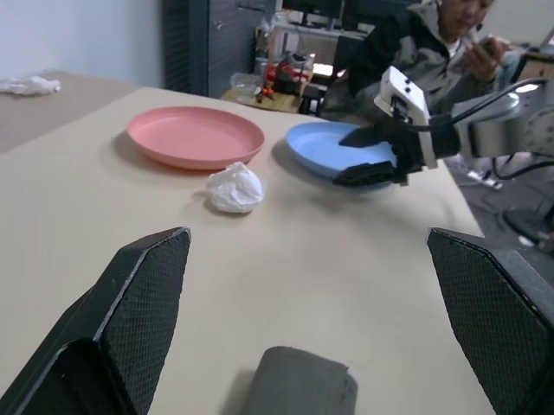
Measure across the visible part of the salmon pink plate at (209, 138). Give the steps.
Real span ≈ 18.5 cm
Edge pixels: (128, 133), (263, 142)
Apparent span = √((263 - 128)² + (142 - 133)²) = 135 px
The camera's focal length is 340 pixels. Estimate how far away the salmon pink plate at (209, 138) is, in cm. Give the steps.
Distance = focal length · real span / apparent span = 340 · 18.5 / 135 = 46.6 cm
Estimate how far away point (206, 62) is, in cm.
106.5
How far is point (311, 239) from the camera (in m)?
0.350
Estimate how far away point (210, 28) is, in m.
1.027
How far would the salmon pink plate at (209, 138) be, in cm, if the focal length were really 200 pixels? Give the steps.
Distance = focal length · real span / apparent span = 200 · 18.5 / 135 = 27.4 cm
